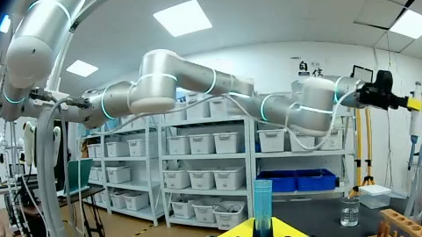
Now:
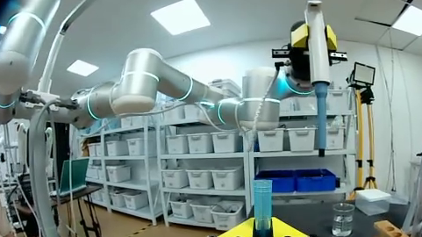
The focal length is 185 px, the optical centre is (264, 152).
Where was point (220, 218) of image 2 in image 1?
[222, 217]
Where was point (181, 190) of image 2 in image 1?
[182, 190]
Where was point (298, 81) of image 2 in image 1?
moved
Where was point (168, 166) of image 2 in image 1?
[169, 167]
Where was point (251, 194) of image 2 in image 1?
[252, 194]
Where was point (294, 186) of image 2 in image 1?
[295, 186]
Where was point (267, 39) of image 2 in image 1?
[267, 41]
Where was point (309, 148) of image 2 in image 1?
[309, 149]
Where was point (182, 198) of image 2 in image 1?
[183, 199]
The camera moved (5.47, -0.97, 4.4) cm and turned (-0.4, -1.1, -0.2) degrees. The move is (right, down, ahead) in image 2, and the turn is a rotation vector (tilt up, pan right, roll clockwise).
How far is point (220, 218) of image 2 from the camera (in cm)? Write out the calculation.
Match in image 1: (222, 217)
Lens distortion: too large to triangulate
Depth ≈ 187.0 cm
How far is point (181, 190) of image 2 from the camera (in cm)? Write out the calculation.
Match in image 1: (182, 190)
Lens distortion: too large to triangulate
Depth ≈ 202.9 cm
